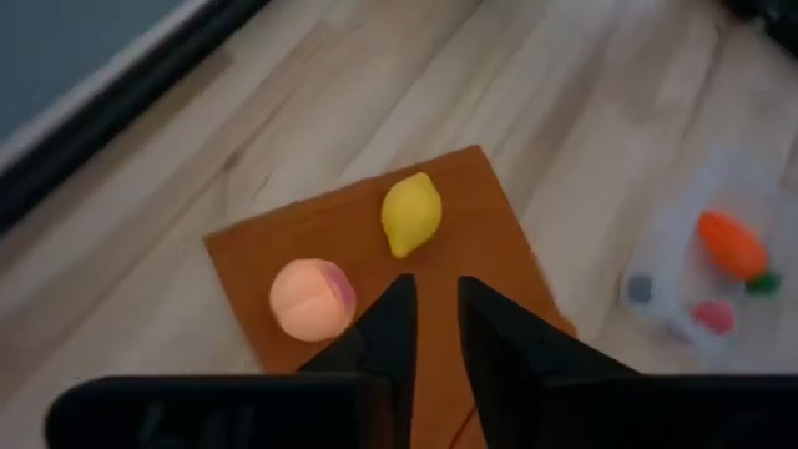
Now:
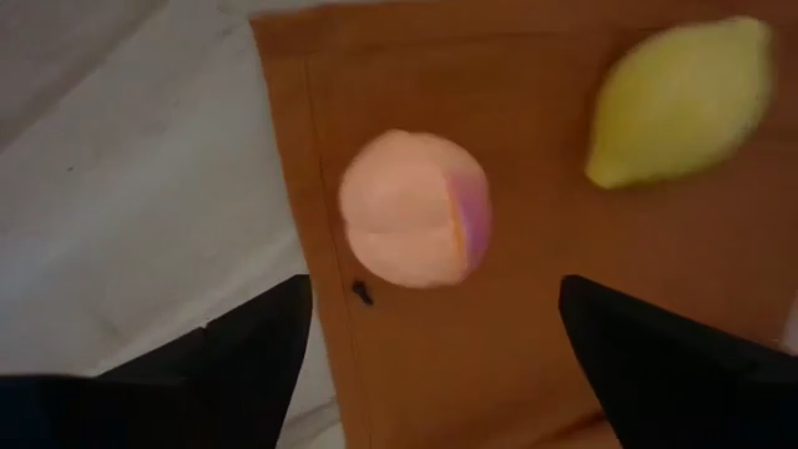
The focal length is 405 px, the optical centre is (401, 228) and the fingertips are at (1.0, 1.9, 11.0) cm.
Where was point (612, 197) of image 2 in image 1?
[407, 260]
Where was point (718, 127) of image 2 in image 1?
[431, 216]
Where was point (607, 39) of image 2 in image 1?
[376, 197]
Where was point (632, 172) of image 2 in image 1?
[410, 246]
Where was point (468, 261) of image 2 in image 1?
[345, 312]
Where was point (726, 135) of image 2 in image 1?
[435, 217]
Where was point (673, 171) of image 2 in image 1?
[424, 239]
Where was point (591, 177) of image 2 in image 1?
[395, 255]
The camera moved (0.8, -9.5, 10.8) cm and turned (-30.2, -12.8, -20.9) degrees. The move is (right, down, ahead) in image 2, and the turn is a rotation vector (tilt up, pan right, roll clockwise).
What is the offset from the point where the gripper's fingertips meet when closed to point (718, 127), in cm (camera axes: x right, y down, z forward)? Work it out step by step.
In image 1: (431, 216)
Lens distortion: small
With the camera's turn undone = (431, 216) rotated by (30.2, 12.8, 20.9) degrees = (587, 9)
Disparity in x = 587 - 718 = -131 px
Pixels from centre = 587 - 401 = 186 px
Depth = (focal length * move right - pixels from centre * move ahead) / disparity = (405 * 0.8 - 186 * 10.8) / (-131) = (324 - 2008.8) / (-131) = -1684.8 / (-131) = 12.9 cm
Right of the camera = (x - centre x) * depth / focal length = (718 - 401) * 12.9 / 405 = 10.1 cm
Down from the camera = (y - centre y) * depth / focal length = (127 - 228) * 12.9 / 405 = -3.2 cm
From the fingertips = (right, down, depth) - fingertips = (10.1, -3.2, 12.9) - (1.0, 1.9, 11.0) = (9.1, -5.1, 1.9) cm
Between the fingers? no
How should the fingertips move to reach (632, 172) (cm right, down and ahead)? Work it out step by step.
In image 1: (410, 246)
Lens distortion: small
With the camera's turn undone = (410, 246) rotated by (30.2, 12.8, 20.9) degrees = (545, 38)
Disparity in y = 38 - 172 = -134 px
Pixels from centre = 38 - 228 = -190 px
Depth = (focal length * move down - pixels from centre * move ahead) / disparity = (405 * (-9.5) - (-190) * 10.8) / (-134) = (-3847.5 - (-2052)) / (-134) = -1795.5 / (-134) = 13.4 cm
Right of the camera = (x - centre x) * depth / focal length = (632 - 401) * 13.4 / 405 = 7.6 cm
Down from the camera = (y - centre y) * depth / focal length = (172 - 228) * 13.4 / 405 = -1.9 cm
From the fingertips = (right, down, depth) - fingertips = (7.6, -1.9, 13.4) - (1.0, 1.9, 11.0) = (6.6, -3.8, 2.4) cm
Between the fingers? no
